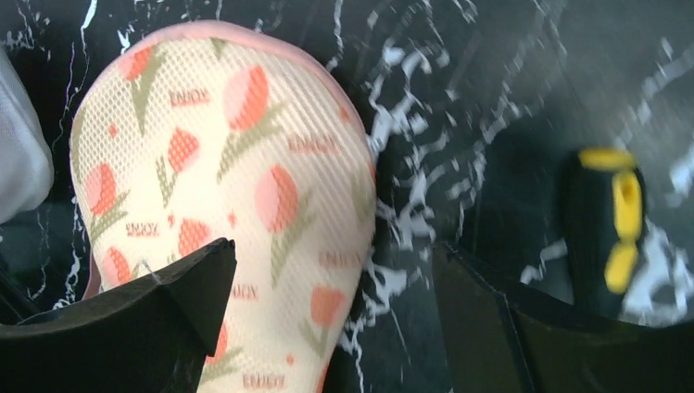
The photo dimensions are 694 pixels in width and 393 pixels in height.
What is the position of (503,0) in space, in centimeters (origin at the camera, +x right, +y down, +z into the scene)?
(6.4, -8.1, 16.4)

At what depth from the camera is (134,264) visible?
0.216m

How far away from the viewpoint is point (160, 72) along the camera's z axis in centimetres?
19.0

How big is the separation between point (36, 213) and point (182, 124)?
25.2 cm

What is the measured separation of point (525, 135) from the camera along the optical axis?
169mm

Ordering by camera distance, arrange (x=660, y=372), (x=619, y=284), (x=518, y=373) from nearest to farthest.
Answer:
1. (x=660, y=372)
2. (x=518, y=373)
3. (x=619, y=284)

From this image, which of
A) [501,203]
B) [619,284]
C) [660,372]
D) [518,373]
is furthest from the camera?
[501,203]

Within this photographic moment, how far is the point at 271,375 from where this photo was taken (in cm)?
19.8

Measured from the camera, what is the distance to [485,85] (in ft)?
0.567

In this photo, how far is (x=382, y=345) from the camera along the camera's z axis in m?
0.220

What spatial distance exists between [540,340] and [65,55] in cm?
35.1

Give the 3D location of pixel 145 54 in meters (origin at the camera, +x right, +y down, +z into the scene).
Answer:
(-0.096, -0.068, 0.192)

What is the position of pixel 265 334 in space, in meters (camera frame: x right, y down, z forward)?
(-0.039, 0.067, 0.194)

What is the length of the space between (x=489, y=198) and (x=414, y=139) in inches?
1.73

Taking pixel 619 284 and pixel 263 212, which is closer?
pixel 619 284

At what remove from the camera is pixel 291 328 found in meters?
0.191

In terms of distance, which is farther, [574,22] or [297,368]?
[297,368]

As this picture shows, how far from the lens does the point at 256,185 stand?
18.3cm

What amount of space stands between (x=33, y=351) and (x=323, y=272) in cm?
13.4

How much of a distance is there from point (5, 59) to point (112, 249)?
0.533 feet

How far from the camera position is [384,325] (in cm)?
21.7

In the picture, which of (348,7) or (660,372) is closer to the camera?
(660,372)

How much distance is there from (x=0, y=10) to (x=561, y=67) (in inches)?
15.78
